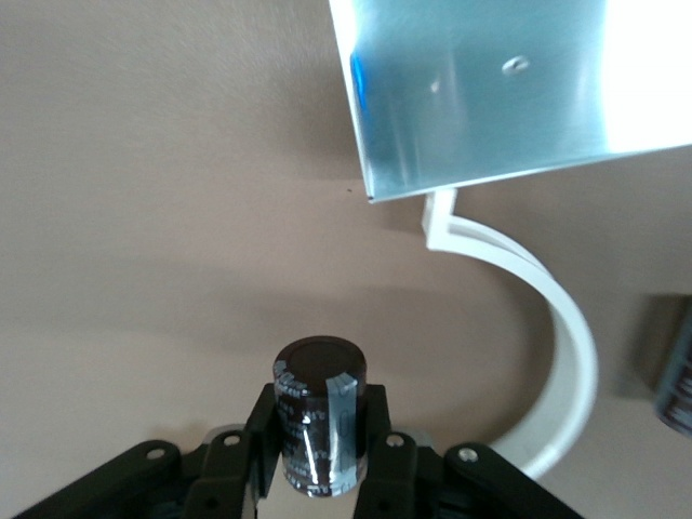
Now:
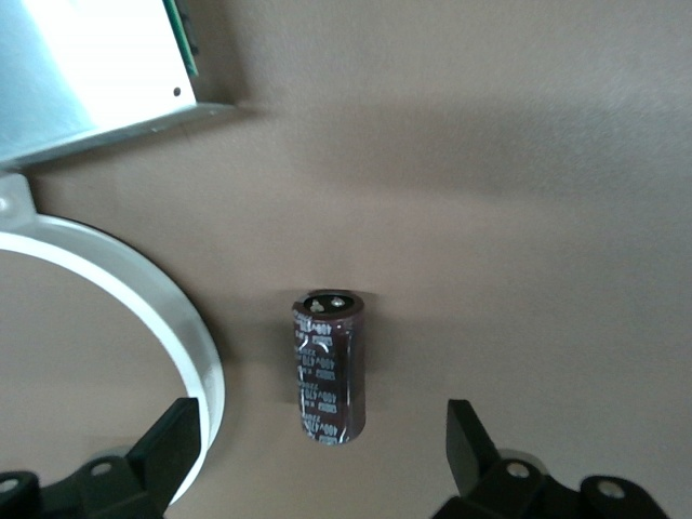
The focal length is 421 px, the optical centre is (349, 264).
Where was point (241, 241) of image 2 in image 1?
[635, 246]
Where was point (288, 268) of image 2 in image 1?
[670, 273]
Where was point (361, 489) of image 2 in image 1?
[654, 473]
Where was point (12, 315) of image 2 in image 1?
[373, 308]
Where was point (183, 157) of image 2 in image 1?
[612, 164]
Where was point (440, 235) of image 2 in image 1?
out of view
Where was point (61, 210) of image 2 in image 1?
[467, 209]
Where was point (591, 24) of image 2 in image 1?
out of view
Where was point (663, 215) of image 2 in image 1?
out of view
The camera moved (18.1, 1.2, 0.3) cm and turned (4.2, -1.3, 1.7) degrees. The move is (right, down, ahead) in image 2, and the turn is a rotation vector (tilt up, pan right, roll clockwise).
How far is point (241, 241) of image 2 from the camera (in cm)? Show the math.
In image 1: (635, 246)
Lens distortion: small
Corrected for the turn = (635, 246) rotated by (-4.2, 1.3, -1.7) degrees = (649, 268)
Disparity in x = 649 − 241 = 408 px
Pixels from centre = 649 − 349 = 300 px
Depth = (focal length × move right − pixels from centre × move ahead) ÷ disparity = (421 × 18.1 − 300 × 0.3) ÷ 408 = (7620.1 − 90) ÷ 408 = 7530.1 ÷ 408 = 18.5 cm
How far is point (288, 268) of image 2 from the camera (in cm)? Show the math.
In image 1: (670, 273)
Lens distortion: small
Corrected for the turn = (670, 273) rotated by (-4.2, 1.3, -1.7) degrees = (687, 295)
Disparity in x = 687 − 288 = 399 px
Pixels from centre = 687 − 349 = 338 px
Depth = (focal length × move right − pixels from centre × move ahead) ÷ disparity = (421 × 18.1 − 338 × 0.3) ÷ 399 = (7620.1 − 101.4) ÷ 399 = 7518.7 ÷ 399 = 18.8 cm
